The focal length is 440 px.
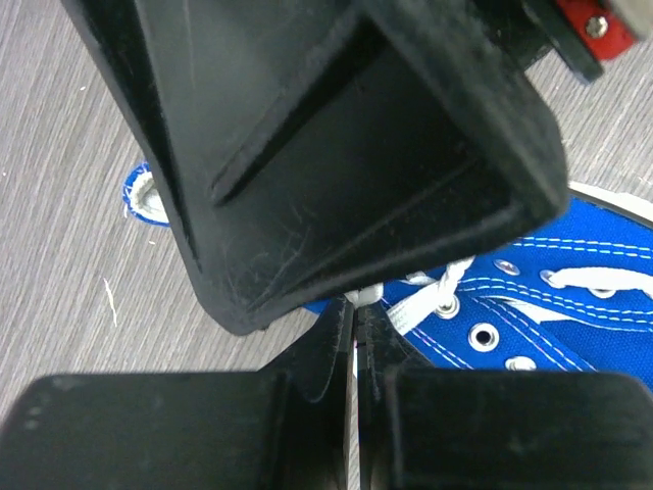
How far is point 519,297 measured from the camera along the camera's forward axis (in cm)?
14.3

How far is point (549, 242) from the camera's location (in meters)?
0.15

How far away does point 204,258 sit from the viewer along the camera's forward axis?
0.09 metres

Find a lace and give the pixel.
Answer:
(429,302)

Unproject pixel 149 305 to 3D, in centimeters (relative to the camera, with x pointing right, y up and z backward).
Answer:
(-9.3, -3.2, -23.9)

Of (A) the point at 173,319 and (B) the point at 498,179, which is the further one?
(A) the point at 173,319

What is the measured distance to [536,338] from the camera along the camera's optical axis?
13.7 centimetres

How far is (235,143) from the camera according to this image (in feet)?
0.21

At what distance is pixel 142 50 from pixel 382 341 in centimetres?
6.9

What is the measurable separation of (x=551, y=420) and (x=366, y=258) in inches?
1.32

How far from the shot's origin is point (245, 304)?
0.291ft

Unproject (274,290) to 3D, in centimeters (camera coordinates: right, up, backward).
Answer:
(-0.9, -0.8, -8.1)

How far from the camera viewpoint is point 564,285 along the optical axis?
14.4 centimetres

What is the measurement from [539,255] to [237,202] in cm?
12.0

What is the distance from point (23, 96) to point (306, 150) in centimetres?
26.0

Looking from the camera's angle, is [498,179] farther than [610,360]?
No

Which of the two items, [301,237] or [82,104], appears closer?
[301,237]

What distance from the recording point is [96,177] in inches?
9.52
